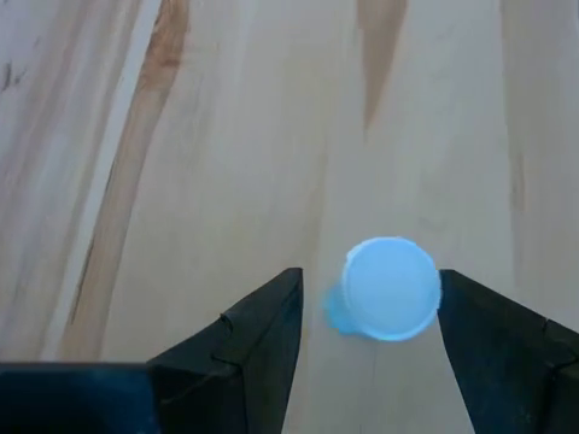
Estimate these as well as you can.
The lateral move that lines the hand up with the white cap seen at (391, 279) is 0.3 centimeters right.
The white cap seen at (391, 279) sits 10.2 centimeters from the camera.
